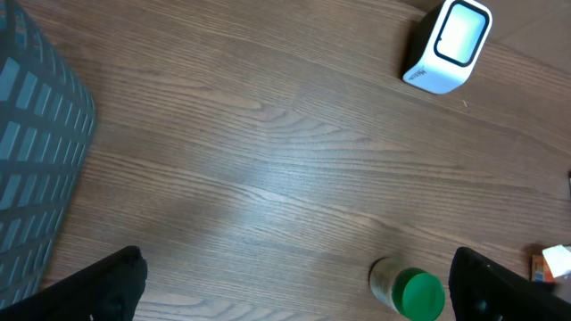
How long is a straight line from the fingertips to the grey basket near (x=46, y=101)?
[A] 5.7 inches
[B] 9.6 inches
B

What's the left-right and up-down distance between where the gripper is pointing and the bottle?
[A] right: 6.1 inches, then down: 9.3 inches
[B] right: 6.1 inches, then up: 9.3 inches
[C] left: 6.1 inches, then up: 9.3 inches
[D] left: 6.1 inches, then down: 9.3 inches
A

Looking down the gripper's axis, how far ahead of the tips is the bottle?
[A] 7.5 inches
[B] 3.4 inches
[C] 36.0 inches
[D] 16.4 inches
A

